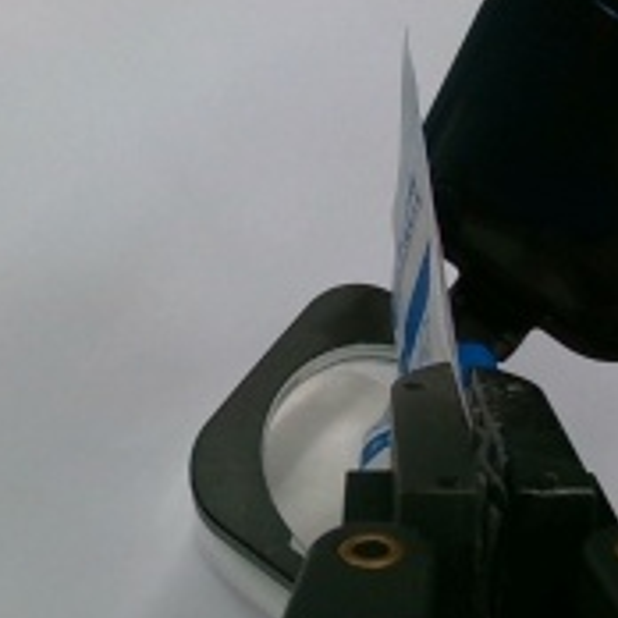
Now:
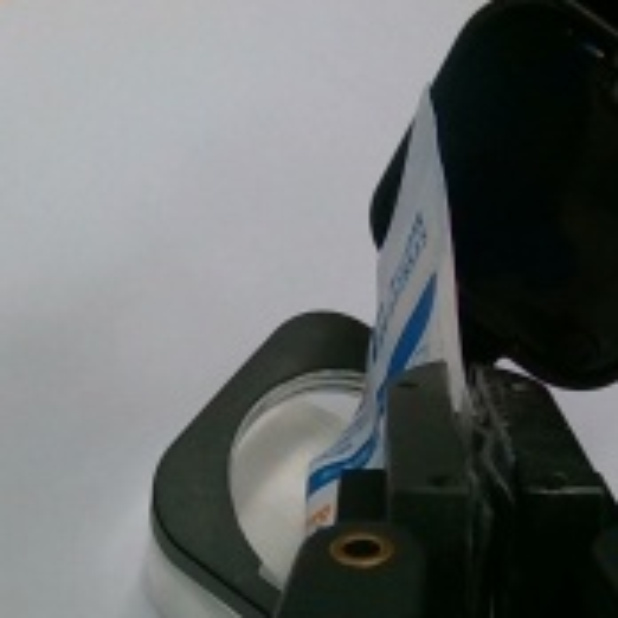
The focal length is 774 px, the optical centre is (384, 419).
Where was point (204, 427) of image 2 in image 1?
[237, 405]
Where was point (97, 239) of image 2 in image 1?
[147, 200]
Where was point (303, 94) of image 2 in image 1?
[351, 35]
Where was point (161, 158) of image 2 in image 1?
[208, 112]
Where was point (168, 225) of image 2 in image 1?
[216, 182]
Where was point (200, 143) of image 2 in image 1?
[246, 95]
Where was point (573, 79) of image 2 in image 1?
[601, 49]
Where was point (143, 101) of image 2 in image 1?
[189, 53]
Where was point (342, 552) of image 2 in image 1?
on the gripper
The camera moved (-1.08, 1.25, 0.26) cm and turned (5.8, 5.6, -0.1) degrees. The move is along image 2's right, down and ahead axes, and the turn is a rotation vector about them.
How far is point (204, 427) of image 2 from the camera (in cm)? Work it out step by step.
Match in image 1: (237, 405)
Lens distortion: small
With the camera's turn undone = (237, 405) rotated by (-5.8, -5.6, 0.1) degrees = (156, 484)
Shift in y = 484 − 427 = 57 px
Pixels from centre = 484 − 419 = 65 px
Depth = (focal length × move down − pixels from centre × move ahead) ÷ shift = (774 × 1.25 − 65 × 0.26) ÷ 57 = (967.5 − 16.9) ÷ 57 = 950.6 ÷ 57 = 16.7 cm
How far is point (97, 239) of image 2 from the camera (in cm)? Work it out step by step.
Match in image 1: (147, 200)
Lens distortion: small
With the camera's turn undone = (147, 200) rotated by (-5.8, -5.6, 0.1) degrees = (68, 276)
Shift in y = 276 − 239 = 37 px
Pixels from centre = 276 − 419 = -143 px
Depth = (focal length × move down − pixels from centre × move ahead) ÷ shift = (774 × 1.25 − (-143) × 0.26) ÷ 37 = (967.5 − (-37.18)) ÷ 37 = 1004.68 ÷ 37 = 27.2 cm
